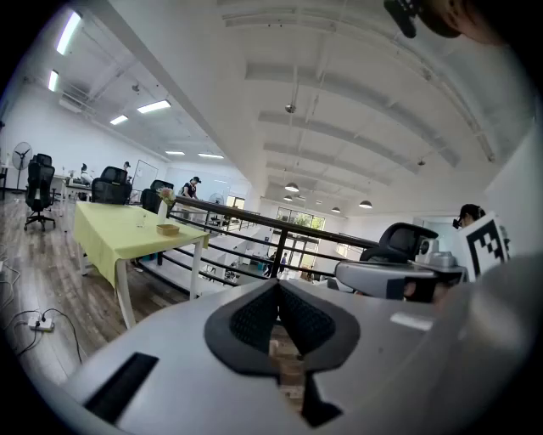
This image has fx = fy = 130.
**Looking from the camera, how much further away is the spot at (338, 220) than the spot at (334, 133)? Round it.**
13 ft

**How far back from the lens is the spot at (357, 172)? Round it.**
14 ft

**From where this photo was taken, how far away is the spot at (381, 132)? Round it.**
8 ft

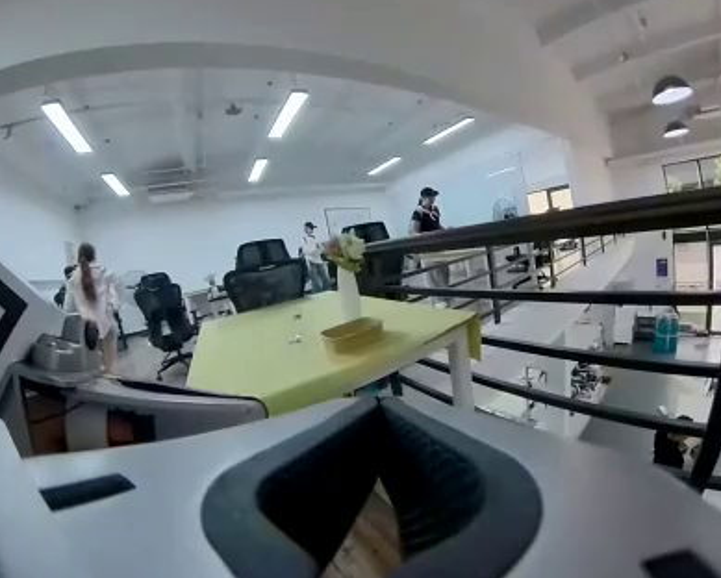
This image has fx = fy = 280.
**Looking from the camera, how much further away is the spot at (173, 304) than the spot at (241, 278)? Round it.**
4 ft

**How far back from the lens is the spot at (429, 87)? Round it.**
6 ft

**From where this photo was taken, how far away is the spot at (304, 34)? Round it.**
4 ft

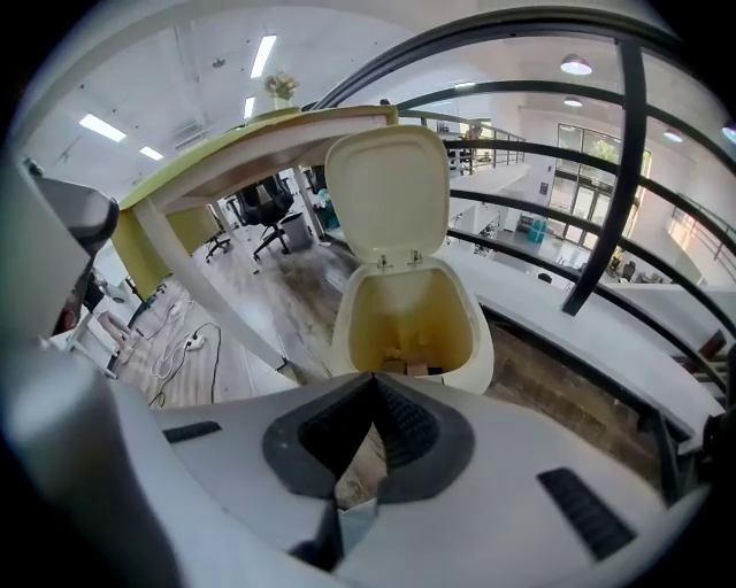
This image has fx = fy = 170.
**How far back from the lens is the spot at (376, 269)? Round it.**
1 ft

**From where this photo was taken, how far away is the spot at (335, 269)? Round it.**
4 ft

